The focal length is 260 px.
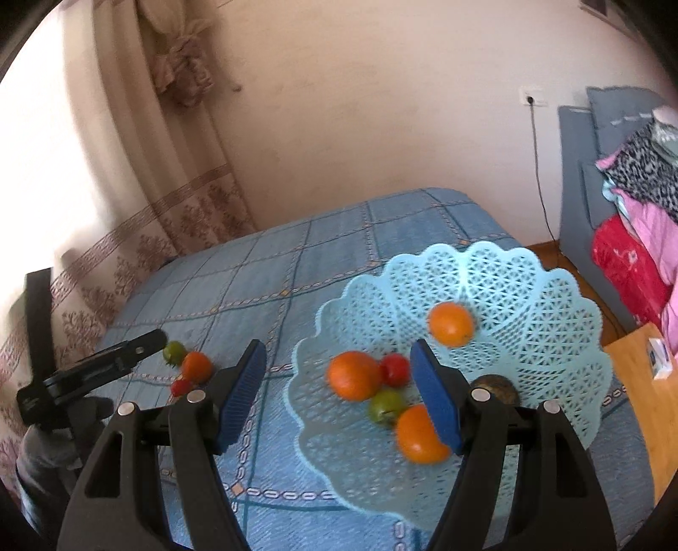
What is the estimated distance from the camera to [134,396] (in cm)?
25.8

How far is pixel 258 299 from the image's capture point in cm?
36.4

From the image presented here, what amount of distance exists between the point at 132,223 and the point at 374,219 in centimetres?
70.7

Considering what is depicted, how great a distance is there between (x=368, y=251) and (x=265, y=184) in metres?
0.981

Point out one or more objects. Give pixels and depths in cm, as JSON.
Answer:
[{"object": "pale blue lattice basket", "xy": [529, 288], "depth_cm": 16.4}]

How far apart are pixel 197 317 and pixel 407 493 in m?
0.383

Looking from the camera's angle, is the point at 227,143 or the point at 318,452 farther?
the point at 227,143

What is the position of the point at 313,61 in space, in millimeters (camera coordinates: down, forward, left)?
(-926, 826, 95)

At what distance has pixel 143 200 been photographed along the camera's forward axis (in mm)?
603

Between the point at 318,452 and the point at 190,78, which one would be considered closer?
the point at 318,452

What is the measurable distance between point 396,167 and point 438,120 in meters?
0.304

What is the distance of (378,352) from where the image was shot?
216mm

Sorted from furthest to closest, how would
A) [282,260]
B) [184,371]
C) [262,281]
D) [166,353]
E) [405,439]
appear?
1. [282,260]
2. [262,281]
3. [166,353]
4. [184,371]
5. [405,439]

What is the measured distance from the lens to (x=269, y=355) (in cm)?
27.1

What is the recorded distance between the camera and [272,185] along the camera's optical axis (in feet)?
3.843

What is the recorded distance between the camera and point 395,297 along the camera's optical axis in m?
0.235

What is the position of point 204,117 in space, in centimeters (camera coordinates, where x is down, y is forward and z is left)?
(-74.5, 92.7, 60.7)

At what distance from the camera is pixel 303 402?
0.163 m
